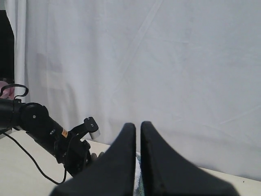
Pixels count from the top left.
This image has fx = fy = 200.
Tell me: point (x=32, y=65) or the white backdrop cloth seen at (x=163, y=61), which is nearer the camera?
Of point (x=32, y=65) and the white backdrop cloth seen at (x=163, y=61), the lower depth value goes to the white backdrop cloth seen at (x=163, y=61).
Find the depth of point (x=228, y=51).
The distance between the lens and point (x=228, y=51) is 24.6 inches.
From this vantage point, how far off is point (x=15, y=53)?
Measured from the camera, point (x=15, y=53) is 32.8 inches away.
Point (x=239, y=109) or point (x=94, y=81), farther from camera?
Depth comparison of point (x=239, y=109) and point (x=94, y=81): the farther is point (x=94, y=81).
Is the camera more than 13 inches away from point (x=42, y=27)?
yes
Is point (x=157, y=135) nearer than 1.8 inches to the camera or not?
no
